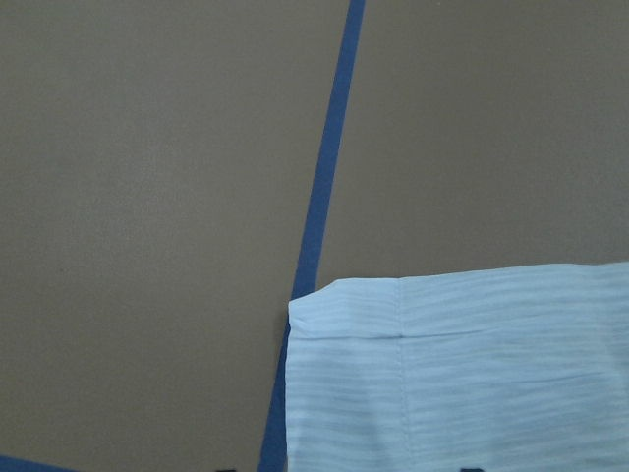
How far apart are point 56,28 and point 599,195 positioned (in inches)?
13.35

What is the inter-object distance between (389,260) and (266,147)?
0.09 metres

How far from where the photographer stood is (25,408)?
0.19m

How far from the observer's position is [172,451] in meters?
0.18

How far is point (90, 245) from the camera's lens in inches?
8.80

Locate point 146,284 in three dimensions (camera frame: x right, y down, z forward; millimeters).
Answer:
(-78, 21, 213)

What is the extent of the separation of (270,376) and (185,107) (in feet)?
0.53

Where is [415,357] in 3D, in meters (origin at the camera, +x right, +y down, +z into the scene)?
(0.041, 0.049, 0.189)

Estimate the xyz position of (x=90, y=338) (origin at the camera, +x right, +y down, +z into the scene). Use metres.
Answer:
(-0.099, 0.044, 0.202)

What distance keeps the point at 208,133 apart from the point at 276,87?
49 millimetres

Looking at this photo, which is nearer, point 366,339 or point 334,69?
point 366,339

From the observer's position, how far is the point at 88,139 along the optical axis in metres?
0.26

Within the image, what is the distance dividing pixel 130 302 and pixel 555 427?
0.18m

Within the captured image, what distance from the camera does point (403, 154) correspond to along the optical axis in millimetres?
239

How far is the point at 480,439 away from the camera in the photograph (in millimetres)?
174

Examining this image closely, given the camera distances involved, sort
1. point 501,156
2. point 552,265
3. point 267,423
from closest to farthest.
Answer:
point 267,423
point 552,265
point 501,156

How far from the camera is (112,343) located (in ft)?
0.66

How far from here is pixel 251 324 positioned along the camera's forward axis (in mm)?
201

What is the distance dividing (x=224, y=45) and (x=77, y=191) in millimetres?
125

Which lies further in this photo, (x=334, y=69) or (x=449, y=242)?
(x=334, y=69)

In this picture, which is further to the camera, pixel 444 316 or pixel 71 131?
pixel 71 131

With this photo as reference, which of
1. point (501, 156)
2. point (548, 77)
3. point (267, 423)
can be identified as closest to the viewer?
point (267, 423)

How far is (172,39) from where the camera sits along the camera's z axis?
28.8 cm
